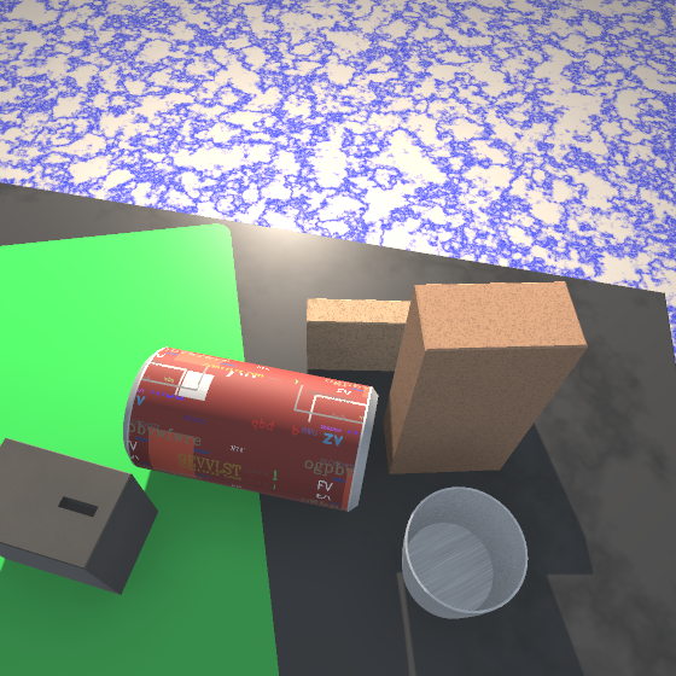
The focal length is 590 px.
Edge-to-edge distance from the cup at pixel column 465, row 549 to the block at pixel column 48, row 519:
13.0cm
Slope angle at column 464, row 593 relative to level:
0 deg
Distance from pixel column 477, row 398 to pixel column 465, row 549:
9.8cm
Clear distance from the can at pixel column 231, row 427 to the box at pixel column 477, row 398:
0.7cm
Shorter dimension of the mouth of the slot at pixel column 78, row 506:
0.5cm
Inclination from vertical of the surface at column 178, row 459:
21 deg
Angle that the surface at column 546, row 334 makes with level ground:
0 deg
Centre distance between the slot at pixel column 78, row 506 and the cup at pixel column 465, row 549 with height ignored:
17.7cm
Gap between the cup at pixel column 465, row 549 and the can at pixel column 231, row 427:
2.6cm
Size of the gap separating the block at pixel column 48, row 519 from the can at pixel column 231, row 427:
1.2cm
